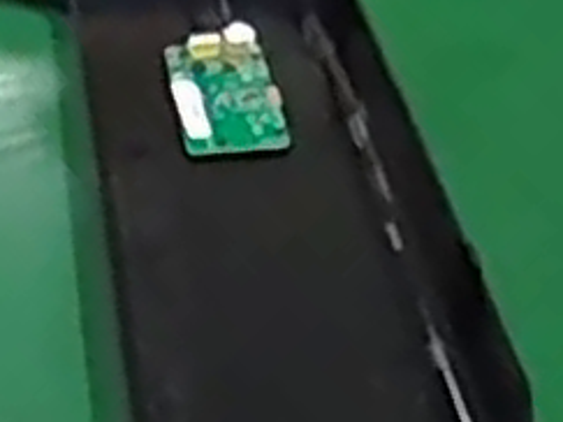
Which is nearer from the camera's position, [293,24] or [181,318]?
[181,318]

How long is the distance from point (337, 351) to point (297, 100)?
0.174 metres

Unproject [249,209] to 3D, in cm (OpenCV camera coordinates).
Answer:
(-1.4, 0.0, 68.4)

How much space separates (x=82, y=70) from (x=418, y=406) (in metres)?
0.263

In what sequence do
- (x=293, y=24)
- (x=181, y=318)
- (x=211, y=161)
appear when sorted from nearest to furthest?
(x=181, y=318) < (x=211, y=161) < (x=293, y=24)

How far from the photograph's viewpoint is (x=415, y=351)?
596 millimetres

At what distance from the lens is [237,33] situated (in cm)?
77.0

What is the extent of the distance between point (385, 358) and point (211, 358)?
69 millimetres

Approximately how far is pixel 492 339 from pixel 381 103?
0.190 m

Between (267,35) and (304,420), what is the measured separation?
0.901 feet

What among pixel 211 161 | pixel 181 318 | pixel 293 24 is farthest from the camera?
pixel 293 24

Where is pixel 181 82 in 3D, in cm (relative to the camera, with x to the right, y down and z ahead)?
(-4.8, -6.3, 74.9)

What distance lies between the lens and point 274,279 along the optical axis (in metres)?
0.642

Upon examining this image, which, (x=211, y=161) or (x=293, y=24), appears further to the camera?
(x=293, y=24)

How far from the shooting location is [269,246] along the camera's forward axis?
2.180 ft

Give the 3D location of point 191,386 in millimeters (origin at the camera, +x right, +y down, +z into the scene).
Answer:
(-34, 67, 583)

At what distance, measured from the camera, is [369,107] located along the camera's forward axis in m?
0.722

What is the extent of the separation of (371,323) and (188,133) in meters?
0.152

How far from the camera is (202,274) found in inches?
25.07

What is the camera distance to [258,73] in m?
0.754

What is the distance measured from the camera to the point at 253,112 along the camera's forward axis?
725 millimetres

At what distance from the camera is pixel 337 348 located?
1.994ft
